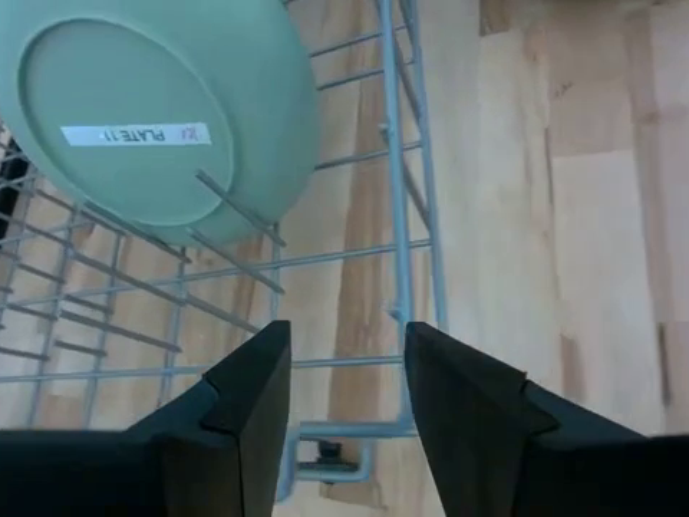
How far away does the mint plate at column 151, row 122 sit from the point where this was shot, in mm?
222
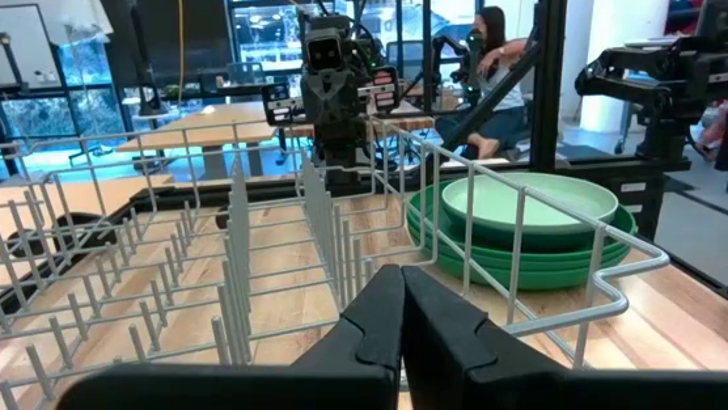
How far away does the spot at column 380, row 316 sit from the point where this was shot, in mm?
75
